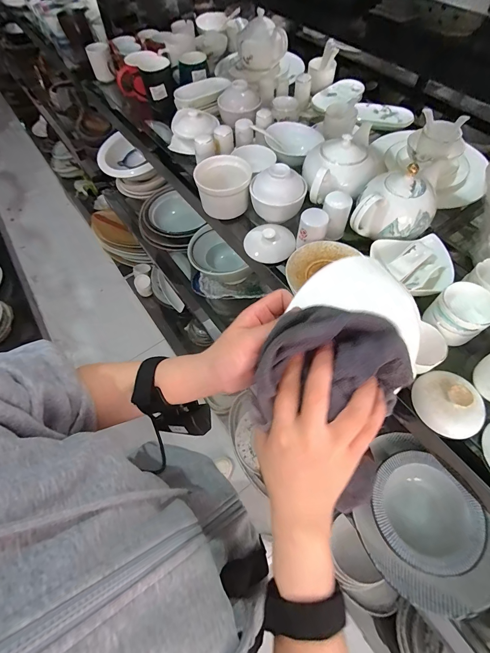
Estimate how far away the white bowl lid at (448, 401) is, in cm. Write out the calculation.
Edge pixels: (412, 405), (485, 405)
Real size ≈ 9.9 cm
Apparent size = 485 − 412 = 73 px
Focal length ≈ 300 px
Distance = focal length × real size / apparent size = 300 × 9.9 / 73 = 40.7 cm
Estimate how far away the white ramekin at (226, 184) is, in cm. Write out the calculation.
Edge pixels: (222, 154), (222, 220)
Real size ≈ 13.4 cm
Apparent size = 220 − 154 = 66 px
Distance = focal length × real size / apparent size = 300 × 13.4 / 66 = 60.9 cm
